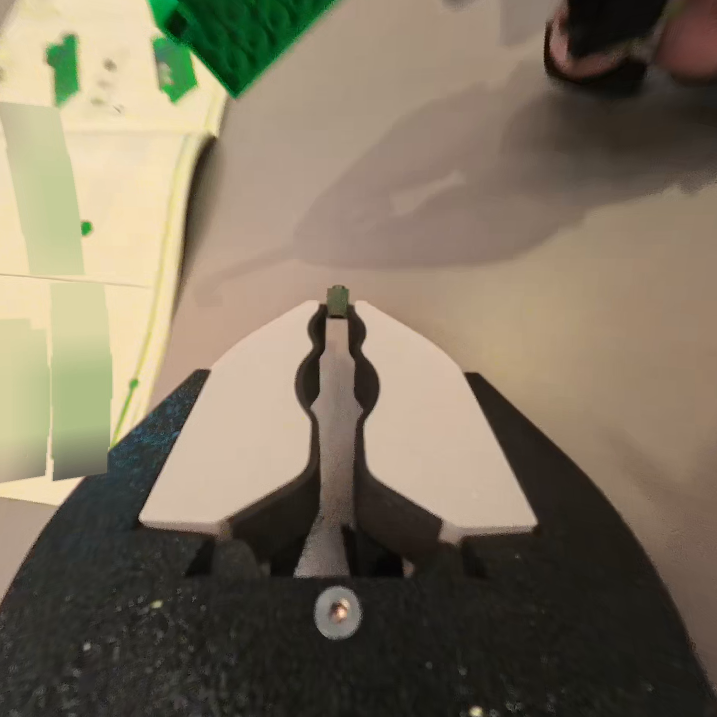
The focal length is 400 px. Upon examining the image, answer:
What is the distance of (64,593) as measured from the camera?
0.054 m

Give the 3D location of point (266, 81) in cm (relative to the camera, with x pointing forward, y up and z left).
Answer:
(21.7, 16.0, 5.3)

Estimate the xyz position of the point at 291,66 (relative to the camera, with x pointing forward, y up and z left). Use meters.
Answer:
(0.218, 0.170, 0.039)

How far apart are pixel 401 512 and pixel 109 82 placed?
0.294 m

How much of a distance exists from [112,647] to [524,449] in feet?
0.231

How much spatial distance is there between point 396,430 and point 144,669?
0.171 ft

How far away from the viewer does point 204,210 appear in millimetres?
196

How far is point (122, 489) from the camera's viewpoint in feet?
0.220

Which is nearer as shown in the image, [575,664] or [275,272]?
[575,664]

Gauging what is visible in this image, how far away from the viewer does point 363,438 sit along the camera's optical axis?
3.13 inches

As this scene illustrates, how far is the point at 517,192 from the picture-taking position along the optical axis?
0.185m

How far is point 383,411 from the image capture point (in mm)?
86

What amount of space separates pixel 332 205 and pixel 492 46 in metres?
0.127

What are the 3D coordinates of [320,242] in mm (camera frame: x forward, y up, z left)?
(186, 56, 19)

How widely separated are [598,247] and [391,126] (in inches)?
4.52

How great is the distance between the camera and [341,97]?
0.209 metres

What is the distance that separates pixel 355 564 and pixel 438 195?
16.2 cm

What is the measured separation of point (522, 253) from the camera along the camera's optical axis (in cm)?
17.7

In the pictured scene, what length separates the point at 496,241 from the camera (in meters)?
0.180
